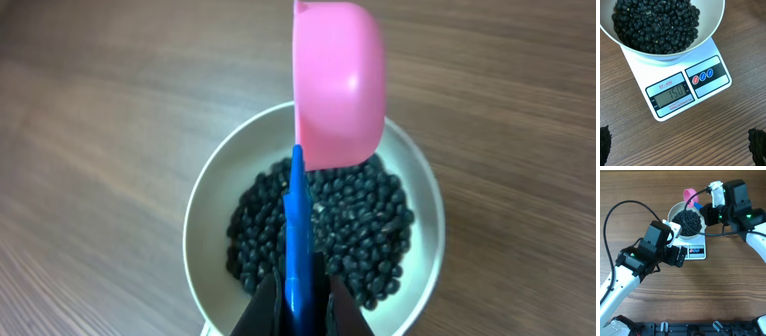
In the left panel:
Question: Is the pink scoop at [339, 80] set back farther from the camera than the spot at pixel [562, 25]?
Answer: No

Question: Guess how far the spot at pixel [339, 207] is from the lens. (in m) A rough figure will do.
Answer: 0.26m

Question: From where this photo was taken, how far away is the spot at pixel [222, 245]? (in m) A rough figure will do.
Answer: 0.27m

Question: Roughly how far is the pink scoop at [339, 80] from the spot at pixel [388, 183] in the actual scene? (in m) A rough figure will do.
Answer: 0.14m

Question: Next: depth of the spot at pixel [445, 46] minus depth of the spot at pixel [388, 183]. (in m) A rough figure will do.
Answer: 0.08m

Question: What's the depth of the spot at pixel [472, 277] in this frame? (in m) A rough figure will do.
Answer: 0.26m

